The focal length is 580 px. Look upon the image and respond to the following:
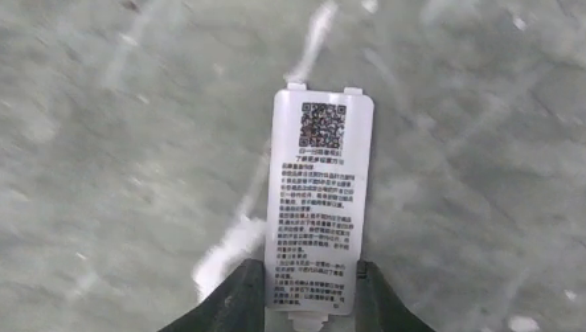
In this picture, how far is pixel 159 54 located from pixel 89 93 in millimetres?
20

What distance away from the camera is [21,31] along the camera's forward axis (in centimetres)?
14.1

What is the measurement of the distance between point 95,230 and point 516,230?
0.111 metres

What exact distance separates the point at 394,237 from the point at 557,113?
0.052m

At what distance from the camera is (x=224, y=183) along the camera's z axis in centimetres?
14.8

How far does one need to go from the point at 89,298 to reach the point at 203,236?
3.6 cm

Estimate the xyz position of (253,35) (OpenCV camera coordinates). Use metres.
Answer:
(-0.009, -0.031, 0.139)

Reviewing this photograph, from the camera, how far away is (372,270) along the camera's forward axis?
132 millimetres

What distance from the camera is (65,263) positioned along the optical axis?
15.4 cm

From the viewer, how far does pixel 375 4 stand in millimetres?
137

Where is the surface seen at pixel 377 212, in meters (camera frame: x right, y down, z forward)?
(0.022, 0.012, 0.149)

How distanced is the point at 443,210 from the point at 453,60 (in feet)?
0.127

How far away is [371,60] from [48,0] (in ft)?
0.252

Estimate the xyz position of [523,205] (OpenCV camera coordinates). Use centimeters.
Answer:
(6.1, 1.0, 14.8)

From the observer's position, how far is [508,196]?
14.7cm

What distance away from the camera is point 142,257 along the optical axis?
0.154 meters

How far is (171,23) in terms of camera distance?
139 millimetres

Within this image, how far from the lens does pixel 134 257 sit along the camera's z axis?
0.154 m
